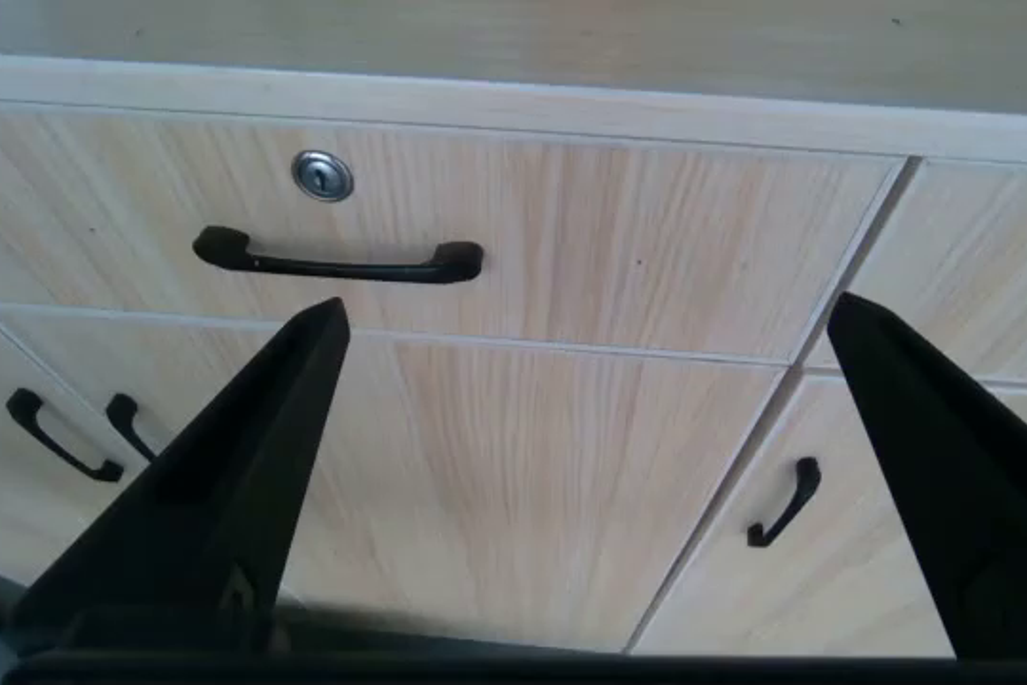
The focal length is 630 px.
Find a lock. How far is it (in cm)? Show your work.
Pixel: (322, 176)
Edges: (293, 176), (352, 176)
Apparent size = 352 - 293 = 59 px
True size ≈ 2.6 cm
Depth = focal length · true size / apparent size = 630 · 2.6 / 59 = 27.8 cm
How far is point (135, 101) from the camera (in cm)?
24.7
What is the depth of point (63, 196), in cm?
29.4
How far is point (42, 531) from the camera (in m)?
0.60
